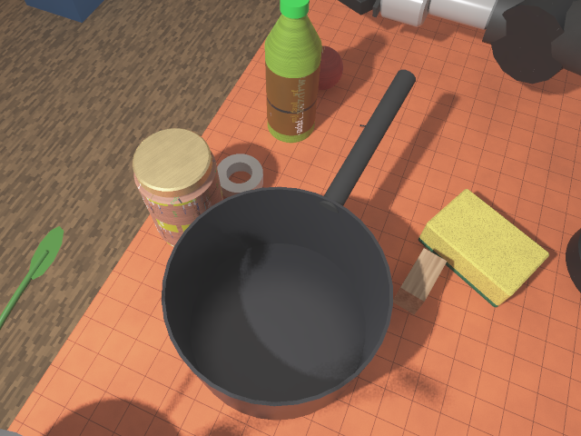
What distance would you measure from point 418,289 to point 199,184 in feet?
0.803

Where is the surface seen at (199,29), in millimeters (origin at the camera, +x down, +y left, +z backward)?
(-846, 411, -2122)

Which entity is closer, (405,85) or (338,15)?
(405,85)

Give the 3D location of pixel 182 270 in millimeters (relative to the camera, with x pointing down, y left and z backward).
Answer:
(50, 104, -452)

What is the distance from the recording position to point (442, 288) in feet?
1.754

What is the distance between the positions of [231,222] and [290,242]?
0.090m

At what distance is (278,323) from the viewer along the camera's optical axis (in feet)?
1.662

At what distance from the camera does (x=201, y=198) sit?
1.540 ft

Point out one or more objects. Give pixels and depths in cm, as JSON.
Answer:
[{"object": "sponge", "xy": [482, 247], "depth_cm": 51.5}, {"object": "bottle", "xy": [292, 73], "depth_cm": 52.5}, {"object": "block", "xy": [419, 282], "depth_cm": 49.2}]

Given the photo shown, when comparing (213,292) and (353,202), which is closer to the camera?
(213,292)

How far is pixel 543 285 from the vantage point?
539 mm

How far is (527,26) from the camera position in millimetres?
545

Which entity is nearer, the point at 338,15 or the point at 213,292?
the point at 213,292

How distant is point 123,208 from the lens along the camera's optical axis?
1.658 meters

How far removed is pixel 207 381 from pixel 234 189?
0.259 metres

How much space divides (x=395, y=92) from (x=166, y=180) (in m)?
0.248

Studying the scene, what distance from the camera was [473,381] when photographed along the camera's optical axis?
0.485m

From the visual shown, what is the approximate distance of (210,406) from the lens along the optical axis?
1.536ft
